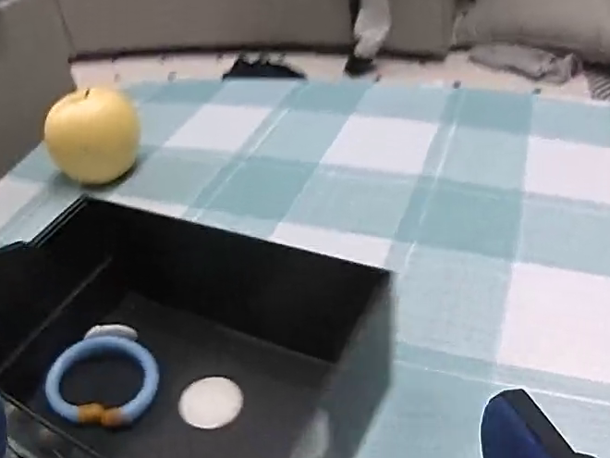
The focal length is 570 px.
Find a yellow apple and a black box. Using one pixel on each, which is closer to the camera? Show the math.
Yellow apple: at (93, 130), depth ≈ 40.3 cm
Black box: at (299, 327), depth ≈ 26.5 cm
Depths: 26.5 < 40.3
Closer to the camera: black box
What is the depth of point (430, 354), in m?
0.265
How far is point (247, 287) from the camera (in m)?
0.266
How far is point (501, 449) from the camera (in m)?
0.097
